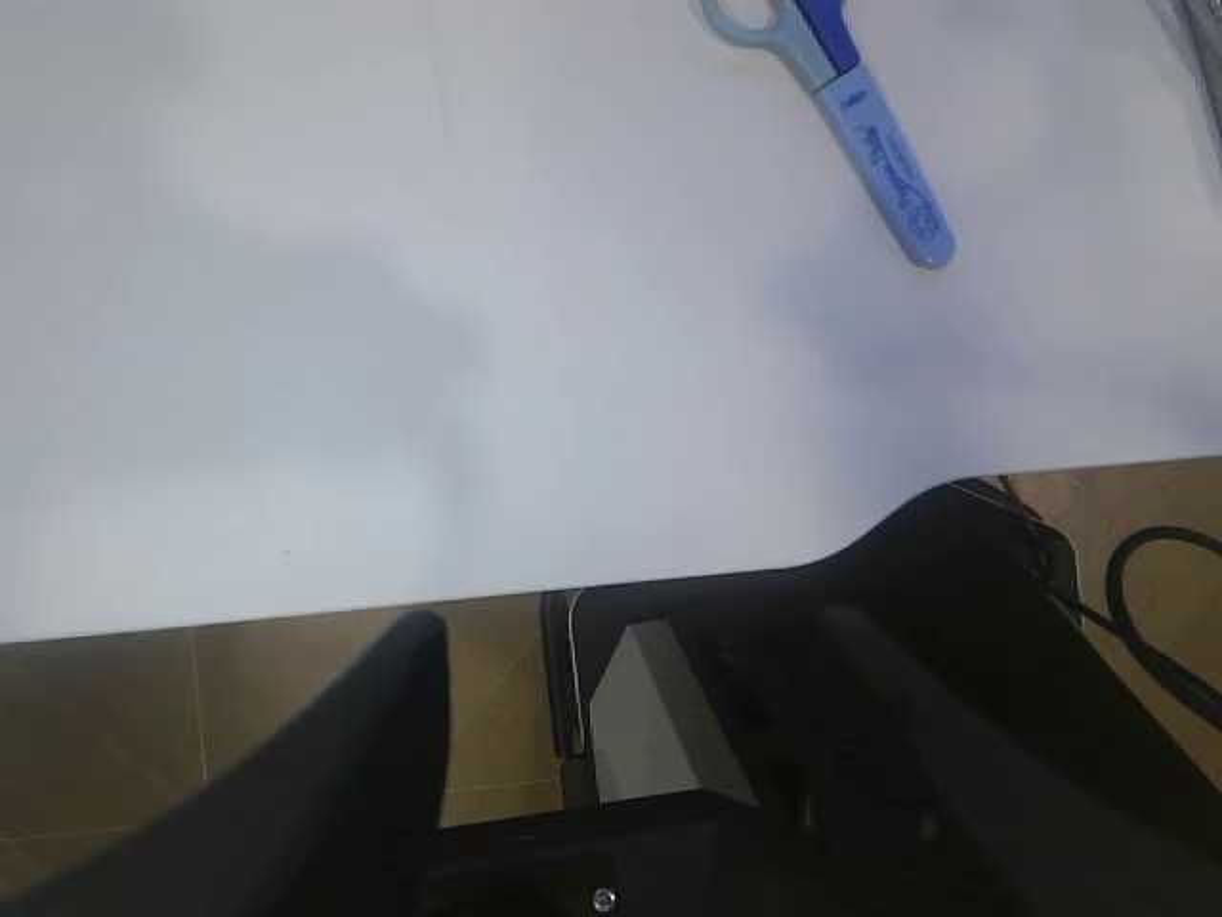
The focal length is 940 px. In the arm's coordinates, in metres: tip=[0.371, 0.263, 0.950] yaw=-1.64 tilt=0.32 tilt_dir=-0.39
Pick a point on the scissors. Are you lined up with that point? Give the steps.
Scissors: pixel (808, 37)
Going straight down, the gripper lands at: (562, 490)
Offset right in the picture ≈ 0.076 m
Offset up in the picture ≈ 0.144 m
Picture right, in the arm's axes = (cos(yaw), sin(yaw)) = (cos(-1.64), sin(-1.64)) = (-0.069, -0.998)
Picture up, in the arm's axes = (-sin(yaw), cos(yaw)) = (0.998, -0.069)
Move = offset right × picture right + offset up × picture up = 0.076 × (-0.069, -0.998) + 0.144 × (0.998, -0.069) = (0.138, -0.086) m
Goal = tip + move = (0.371, 0.263) + (0.138, -0.086) = (0.509, 0.177) m
Length of the move = √(0.138² + (-0.086)²) = 0.163 m
Lined up (within 0.02 m)? 0.163 ≥ 0.02, so no
